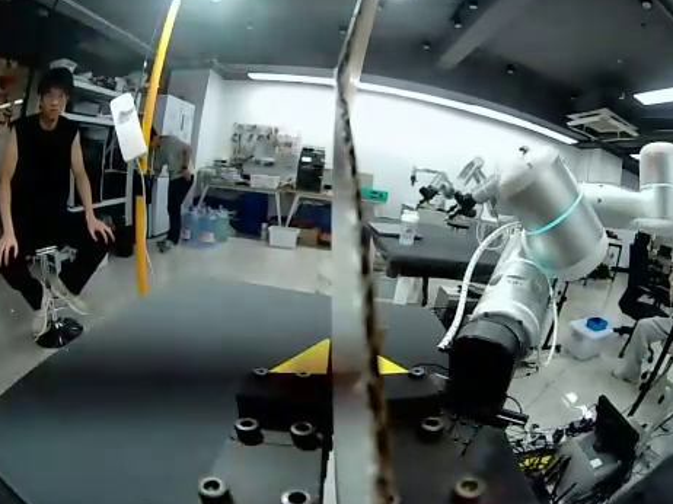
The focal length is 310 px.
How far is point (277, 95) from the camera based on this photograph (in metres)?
4.581

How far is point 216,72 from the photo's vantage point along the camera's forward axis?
4155mm

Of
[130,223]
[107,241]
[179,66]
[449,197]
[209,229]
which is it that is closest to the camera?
[107,241]

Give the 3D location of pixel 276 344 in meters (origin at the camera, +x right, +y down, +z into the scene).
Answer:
(-0.106, 0.164, 0.519)

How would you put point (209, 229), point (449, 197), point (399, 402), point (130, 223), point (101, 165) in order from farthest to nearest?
point (209, 229) → point (130, 223) → point (101, 165) → point (449, 197) → point (399, 402)

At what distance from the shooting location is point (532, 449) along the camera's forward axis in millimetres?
971

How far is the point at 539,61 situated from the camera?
3194mm

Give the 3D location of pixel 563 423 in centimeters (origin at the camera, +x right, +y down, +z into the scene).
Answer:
(123.4, 97.7, 115.4)

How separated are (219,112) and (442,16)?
12.419 feet

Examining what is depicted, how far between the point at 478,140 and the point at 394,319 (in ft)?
16.627

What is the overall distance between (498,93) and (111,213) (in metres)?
5.910

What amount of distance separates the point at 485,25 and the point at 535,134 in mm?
3139

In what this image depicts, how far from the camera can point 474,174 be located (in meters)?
2.167

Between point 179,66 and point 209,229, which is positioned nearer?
point 209,229

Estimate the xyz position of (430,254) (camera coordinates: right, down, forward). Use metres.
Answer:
(0.435, 0.013, 1.382)

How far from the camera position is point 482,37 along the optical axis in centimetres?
266.0

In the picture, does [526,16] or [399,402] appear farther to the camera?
[526,16]

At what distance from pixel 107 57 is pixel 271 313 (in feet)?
15.620

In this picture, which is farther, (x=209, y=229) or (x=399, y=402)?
(x=209, y=229)

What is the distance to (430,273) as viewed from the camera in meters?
1.333

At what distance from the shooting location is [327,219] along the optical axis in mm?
4498

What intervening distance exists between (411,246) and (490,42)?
380.0 cm

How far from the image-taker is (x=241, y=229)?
4.465 meters
